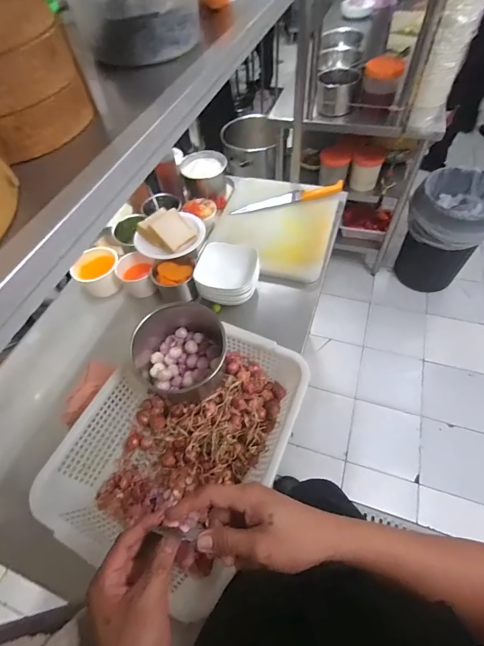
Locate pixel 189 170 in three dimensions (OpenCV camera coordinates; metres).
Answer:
(-0.163, -0.473, 1.000)

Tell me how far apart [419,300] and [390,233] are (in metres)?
0.392

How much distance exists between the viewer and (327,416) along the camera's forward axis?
1594 mm

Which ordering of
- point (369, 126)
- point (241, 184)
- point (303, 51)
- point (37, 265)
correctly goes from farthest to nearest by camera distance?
point (369, 126) > point (241, 184) > point (303, 51) > point (37, 265)

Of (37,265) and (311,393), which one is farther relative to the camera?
(311,393)

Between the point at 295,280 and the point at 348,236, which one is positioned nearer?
the point at 295,280

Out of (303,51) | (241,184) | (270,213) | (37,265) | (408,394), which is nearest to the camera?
(37,265)

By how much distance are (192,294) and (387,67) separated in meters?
1.083

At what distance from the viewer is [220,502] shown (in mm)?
336

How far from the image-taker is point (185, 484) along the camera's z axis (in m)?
0.593

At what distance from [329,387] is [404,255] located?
2.739 feet

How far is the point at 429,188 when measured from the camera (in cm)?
148.5

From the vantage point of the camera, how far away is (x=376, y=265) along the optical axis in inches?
74.34

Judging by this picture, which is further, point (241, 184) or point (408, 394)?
point (408, 394)

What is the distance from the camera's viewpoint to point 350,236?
1.872 meters

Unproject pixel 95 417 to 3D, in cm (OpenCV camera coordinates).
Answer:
(-27.7, 17.7, 60.7)

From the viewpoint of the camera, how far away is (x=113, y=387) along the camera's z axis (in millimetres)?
629

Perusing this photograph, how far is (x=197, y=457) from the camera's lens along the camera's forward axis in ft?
2.012

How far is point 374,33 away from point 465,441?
84.53 inches

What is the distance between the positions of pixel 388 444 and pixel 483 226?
102.2 centimetres

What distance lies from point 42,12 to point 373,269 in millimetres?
1920

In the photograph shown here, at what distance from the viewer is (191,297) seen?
88.0cm

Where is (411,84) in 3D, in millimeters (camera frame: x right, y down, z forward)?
(584, -819, 1110)
